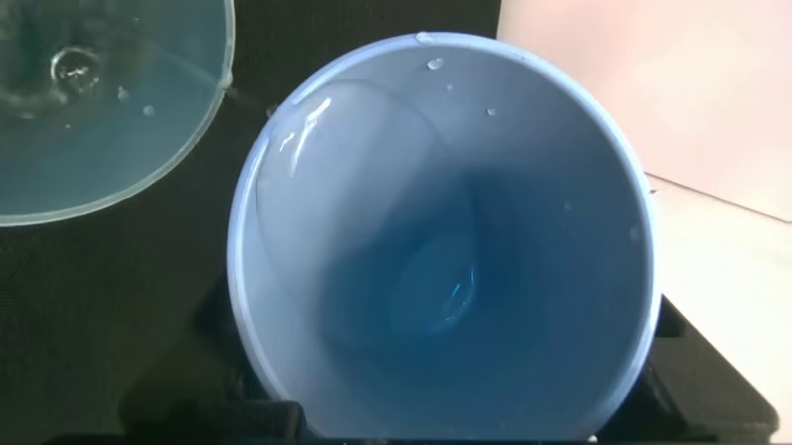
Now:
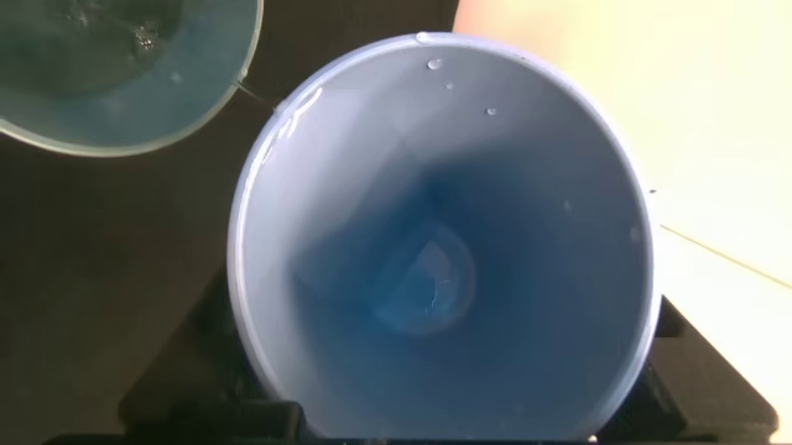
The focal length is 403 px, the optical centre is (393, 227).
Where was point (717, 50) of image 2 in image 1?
out of view
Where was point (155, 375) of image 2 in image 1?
on the gripper
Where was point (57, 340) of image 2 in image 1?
[101, 388]
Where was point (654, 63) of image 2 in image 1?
[754, 22]
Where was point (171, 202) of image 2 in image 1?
[203, 238]
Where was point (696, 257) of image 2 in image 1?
out of view
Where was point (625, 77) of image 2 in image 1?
[714, 44]
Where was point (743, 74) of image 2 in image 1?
out of view
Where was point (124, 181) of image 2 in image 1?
[150, 222]
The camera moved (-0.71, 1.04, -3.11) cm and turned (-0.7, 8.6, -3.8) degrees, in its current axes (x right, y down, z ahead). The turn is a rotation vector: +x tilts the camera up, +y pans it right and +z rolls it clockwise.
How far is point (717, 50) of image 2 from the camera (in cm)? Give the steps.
Match in image 1: out of view, so can't triangulate
Depth ≈ 35.1 cm
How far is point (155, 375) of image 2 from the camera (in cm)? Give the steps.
Match in image 1: it moves with the camera, so can't triangulate
Depth ≈ 6.9 cm
